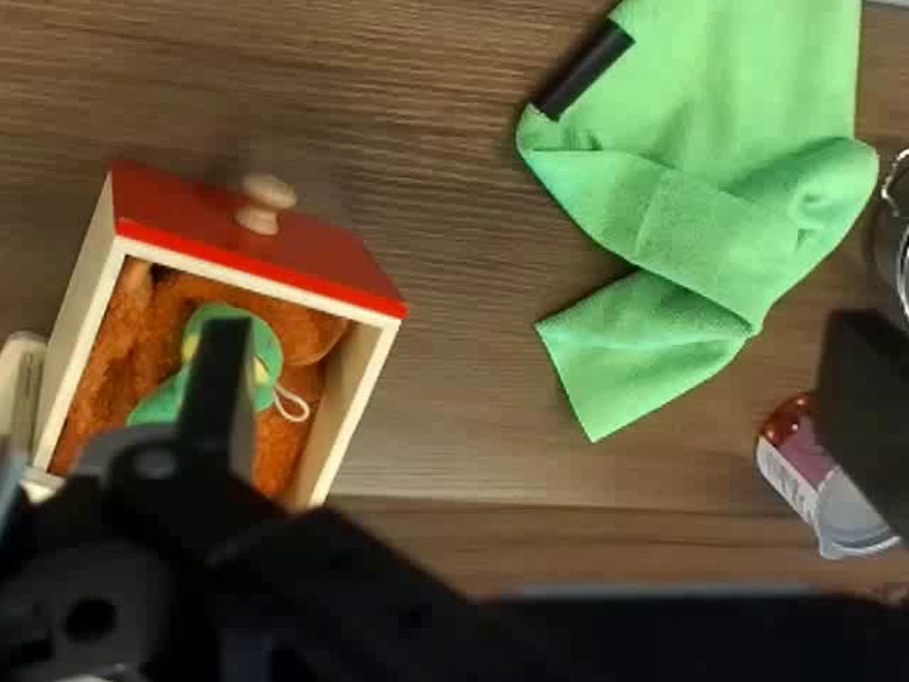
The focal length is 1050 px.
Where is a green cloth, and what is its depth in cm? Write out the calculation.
Position in the image: (692, 141)
Edges: (566, 213), (876, 181)
Size in pixels = sqrt((876 - 566)^2 + (213 - 181)^2) = 312 px
True size ≈ 14.4 cm
Depth = focal length * true size / size in pixels = 1050 * 14.4 / 312 = 48.5 cm
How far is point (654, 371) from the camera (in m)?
0.52
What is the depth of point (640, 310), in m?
0.50
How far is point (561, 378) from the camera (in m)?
0.53
